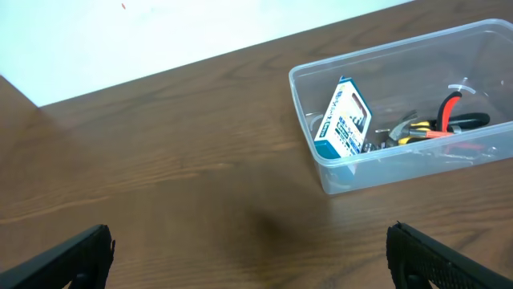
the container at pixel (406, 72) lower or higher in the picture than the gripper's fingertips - Higher.
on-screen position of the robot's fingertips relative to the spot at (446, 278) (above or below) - Above.
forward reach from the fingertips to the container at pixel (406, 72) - 35.7 cm.
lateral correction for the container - Right.
